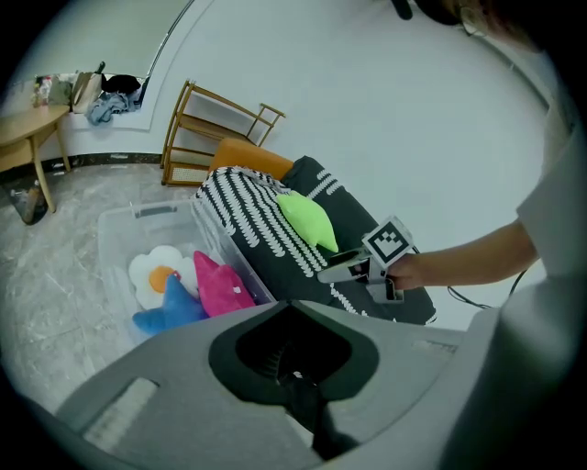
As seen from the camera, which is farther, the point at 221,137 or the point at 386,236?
the point at 221,137

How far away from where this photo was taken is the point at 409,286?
209 mm

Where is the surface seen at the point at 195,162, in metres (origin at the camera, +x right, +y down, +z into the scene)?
(-0.878, -0.647, 1.043)

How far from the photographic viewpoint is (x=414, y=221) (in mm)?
723

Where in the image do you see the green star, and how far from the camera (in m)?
(307,220), 0.563 m

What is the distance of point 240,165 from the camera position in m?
0.674

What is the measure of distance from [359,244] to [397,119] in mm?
911

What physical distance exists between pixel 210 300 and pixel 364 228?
2.948 ft

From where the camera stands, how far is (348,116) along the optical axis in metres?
0.816

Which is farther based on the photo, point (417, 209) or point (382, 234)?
point (417, 209)

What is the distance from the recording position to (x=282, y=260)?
20.23 inches

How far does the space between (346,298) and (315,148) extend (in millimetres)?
1071

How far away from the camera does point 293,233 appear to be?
649 millimetres

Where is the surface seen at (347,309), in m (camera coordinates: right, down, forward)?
(0.234, 0.327, 0.516)

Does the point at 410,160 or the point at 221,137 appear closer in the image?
the point at 410,160

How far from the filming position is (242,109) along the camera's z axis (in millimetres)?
749

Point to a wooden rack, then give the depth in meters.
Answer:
(216, 128), 0.897 meters

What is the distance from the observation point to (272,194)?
2.582ft

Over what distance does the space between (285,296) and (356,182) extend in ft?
2.835
